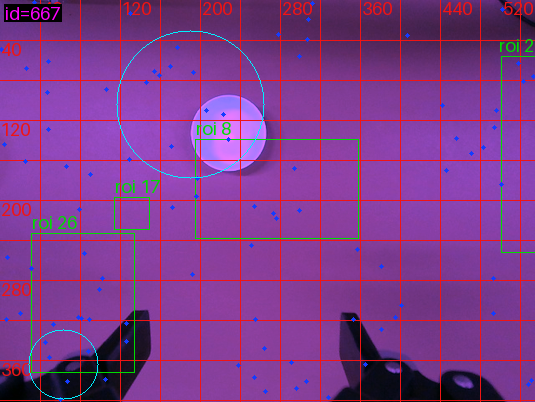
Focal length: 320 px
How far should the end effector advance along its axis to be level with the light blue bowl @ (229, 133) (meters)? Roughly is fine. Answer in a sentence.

The axial distance from the jaws to the light blue bowl @ (229, 133) is 0.41 metres.

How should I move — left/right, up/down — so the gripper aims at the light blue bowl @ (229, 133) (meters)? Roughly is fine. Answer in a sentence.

The in-plane displacement between the gripper axis and the light blue bowl @ (229, 133) amounts to 0.05 metres to the left and 0.13 metres up.

